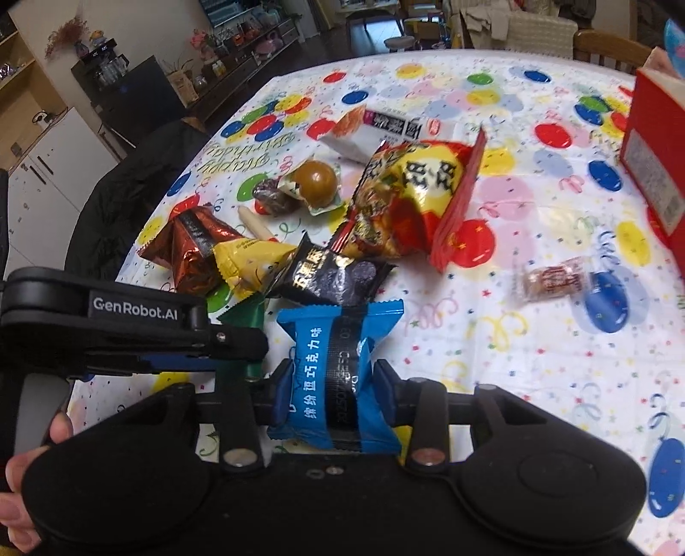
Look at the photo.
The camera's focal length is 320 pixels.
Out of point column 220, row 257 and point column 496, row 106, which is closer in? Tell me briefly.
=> Point column 220, row 257.
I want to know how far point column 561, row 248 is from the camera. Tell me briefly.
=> About 7.2 inches.
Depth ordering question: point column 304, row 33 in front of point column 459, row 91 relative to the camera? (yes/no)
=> no
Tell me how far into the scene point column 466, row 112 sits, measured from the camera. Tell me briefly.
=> Maybe 11.6 inches.
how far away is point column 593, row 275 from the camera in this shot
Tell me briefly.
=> Around 6.5 inches.
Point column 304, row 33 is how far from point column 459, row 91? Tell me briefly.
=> approx 172.7 inches
